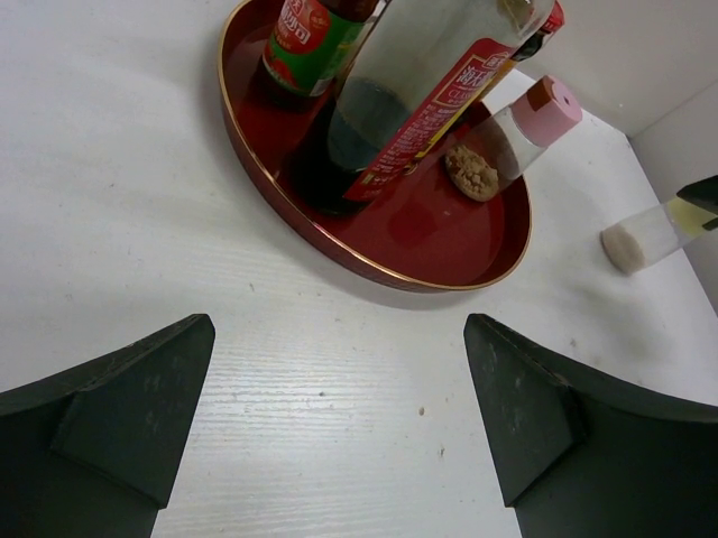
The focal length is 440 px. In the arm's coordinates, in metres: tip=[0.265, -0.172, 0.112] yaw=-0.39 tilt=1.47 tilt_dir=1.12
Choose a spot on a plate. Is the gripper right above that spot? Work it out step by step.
Plate: at (422, 238)
Where the gripper would land: (237, 400)
Gap right in the picture ≈ 0.125 m
Gap up in the picture ≈ 0.145 m
Picture right, in the arm's axes = (cos(yaw), sin(yaw)) = (cos(-0.39), sin(-0.39)) = (0.925, -0.380)
Picture up, in the arm's axes = (-sin(yaw), cos(yaw)) = (0.380, 0.925)
Move = gap right · picture right + gap up · picture up = 0.125 · (0.925, -0.380) + 0.145 · (0.380, 0.925) = (0.171, 0.087) m
New position = tip + move = (0.265, -0.172) + (0.171, 0.087) = (0.436, -0.085) m
Distance to move = √(0.171² + 0.087²) = 0.192 m
Lined up (within 0.02 m)? 0.192 ≥ 0.02, so no
